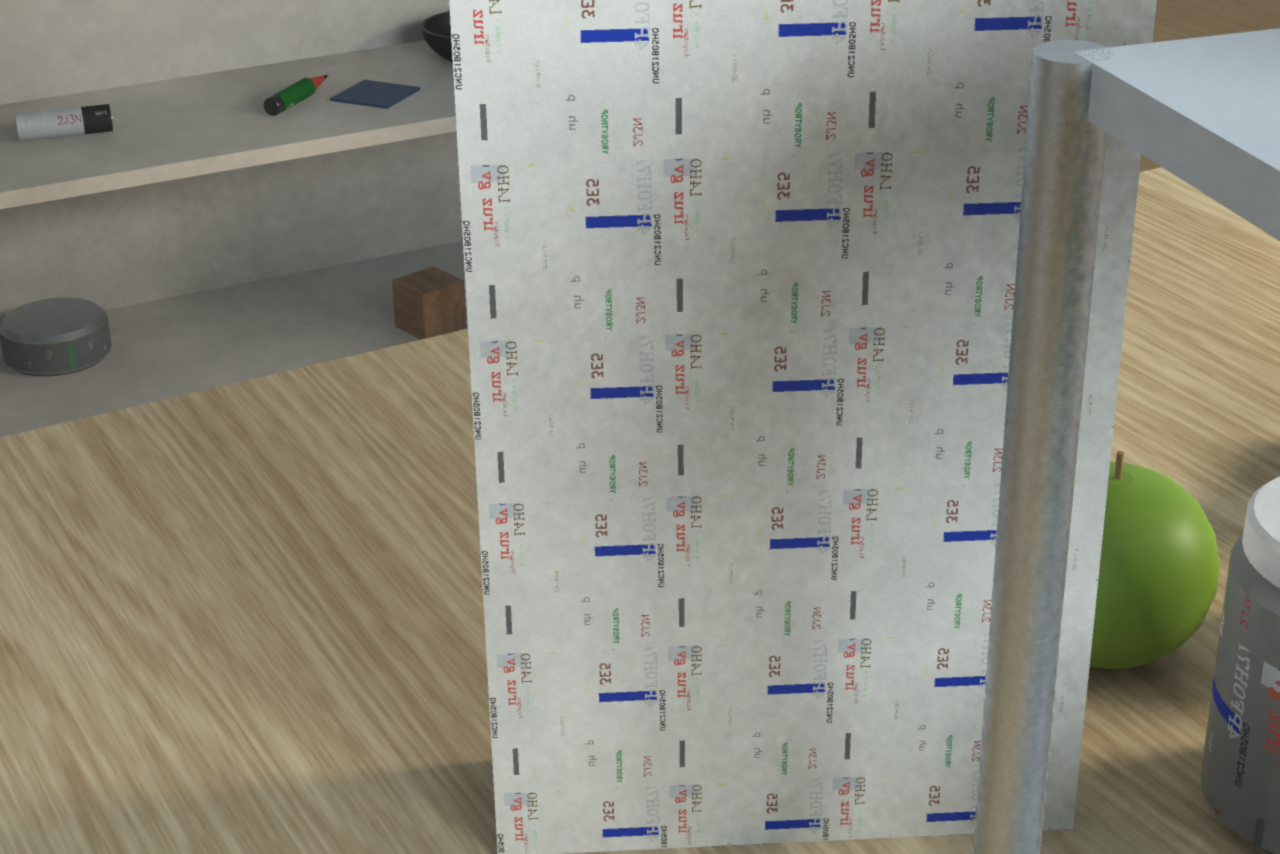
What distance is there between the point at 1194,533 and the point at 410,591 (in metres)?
0.301

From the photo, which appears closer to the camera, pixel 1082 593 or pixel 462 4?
pixel 462 4

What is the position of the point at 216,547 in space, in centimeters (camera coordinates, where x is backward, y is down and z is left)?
(-85.4, 5.0, 17.4)

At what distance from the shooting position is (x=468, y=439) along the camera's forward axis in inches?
36.88

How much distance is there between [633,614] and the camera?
0.633m

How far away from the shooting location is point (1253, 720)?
649 millimetres

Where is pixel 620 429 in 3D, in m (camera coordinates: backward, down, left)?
(-0.604, 0.001, 0.006)

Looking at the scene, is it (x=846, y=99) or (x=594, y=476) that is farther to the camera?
(x=594, y=476)

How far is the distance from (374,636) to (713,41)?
324 mm

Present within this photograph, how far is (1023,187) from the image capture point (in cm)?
48.2

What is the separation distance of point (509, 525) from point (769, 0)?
0.174 metres

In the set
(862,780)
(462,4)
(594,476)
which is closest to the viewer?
(462,4)

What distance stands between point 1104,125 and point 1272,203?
0.215 ft

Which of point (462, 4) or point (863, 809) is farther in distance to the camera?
point (863, 809)

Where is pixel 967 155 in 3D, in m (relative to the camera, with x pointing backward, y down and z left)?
(-0.572, -0.075, -0.090)

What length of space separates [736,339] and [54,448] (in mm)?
450

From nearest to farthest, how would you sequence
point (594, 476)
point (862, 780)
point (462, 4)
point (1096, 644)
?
1. point (462, 4)
2. point (594, 476)
3. point (862, 780)
4. point (1096, 644)

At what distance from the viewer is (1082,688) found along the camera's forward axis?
0.656 metres

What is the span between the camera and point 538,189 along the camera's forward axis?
56.9 cm

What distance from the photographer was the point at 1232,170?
1.355 feet

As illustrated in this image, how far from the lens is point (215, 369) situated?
1652 millimetres

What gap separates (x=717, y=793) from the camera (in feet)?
2.185

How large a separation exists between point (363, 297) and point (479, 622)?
101.0 cm
